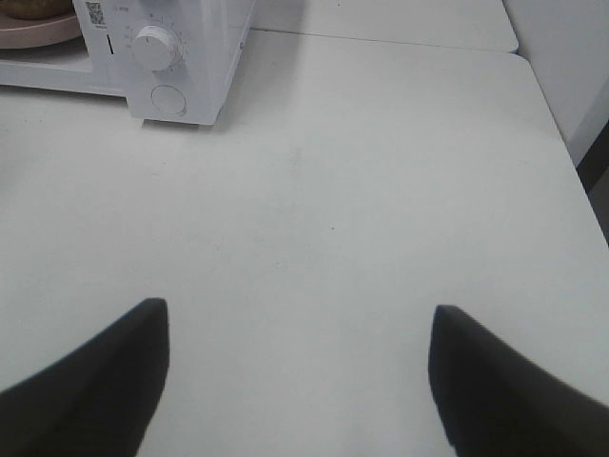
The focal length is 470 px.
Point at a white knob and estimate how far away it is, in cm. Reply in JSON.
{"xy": [155, 45], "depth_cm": 42.7}
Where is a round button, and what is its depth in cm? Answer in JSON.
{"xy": [167, 99], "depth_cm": 48.7}
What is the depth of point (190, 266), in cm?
40.8
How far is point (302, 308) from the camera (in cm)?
38.5
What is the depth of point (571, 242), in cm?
44.4
